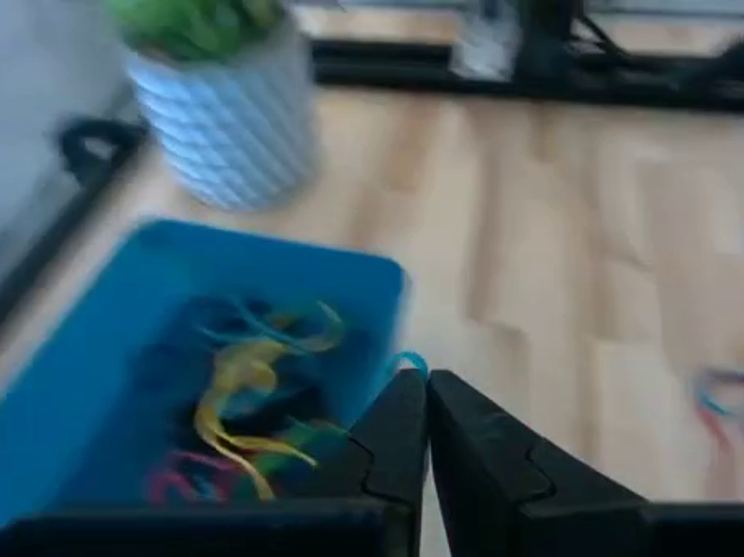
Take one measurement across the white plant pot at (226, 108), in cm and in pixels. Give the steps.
Actual size ≈ 12.2 cm
Edge pixels: (157, 139), (312, 104)
Size in pixels = √((312 − 157)² + (139 − 104)²) = 159 px
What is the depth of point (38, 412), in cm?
28.9
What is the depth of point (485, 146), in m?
0.48
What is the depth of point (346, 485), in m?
0.06
